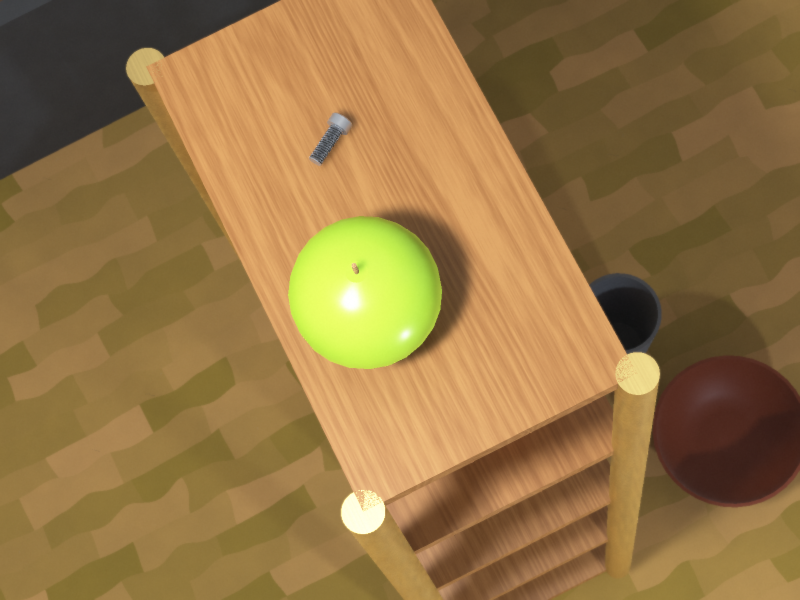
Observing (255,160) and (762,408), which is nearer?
(255,160)

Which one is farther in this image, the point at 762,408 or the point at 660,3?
the point at 660,3

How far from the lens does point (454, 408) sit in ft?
2.96

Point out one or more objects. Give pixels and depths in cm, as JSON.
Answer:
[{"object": "bowl", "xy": [729, 431], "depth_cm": 155.4}]

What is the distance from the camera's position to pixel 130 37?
1.57 meters

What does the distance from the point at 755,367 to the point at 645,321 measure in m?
0.10

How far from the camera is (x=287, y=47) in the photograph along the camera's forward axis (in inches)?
38.06

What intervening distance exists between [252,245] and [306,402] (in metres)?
0.68

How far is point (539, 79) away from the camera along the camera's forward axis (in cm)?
166.8

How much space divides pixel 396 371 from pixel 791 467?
2.281 ft

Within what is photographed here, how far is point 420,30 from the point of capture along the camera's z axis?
962 millimetres

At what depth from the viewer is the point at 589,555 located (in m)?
1.53

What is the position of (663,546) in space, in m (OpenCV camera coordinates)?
(0.223, 0.209, 1.537)

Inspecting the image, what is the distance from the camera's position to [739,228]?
1.61m

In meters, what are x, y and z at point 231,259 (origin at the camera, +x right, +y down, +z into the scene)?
(-0.153, -0.037, 1.648)

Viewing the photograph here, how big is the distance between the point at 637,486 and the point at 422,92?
0.32 meters

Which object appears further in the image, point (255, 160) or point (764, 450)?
point (764, 450)

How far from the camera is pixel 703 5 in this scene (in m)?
1.67
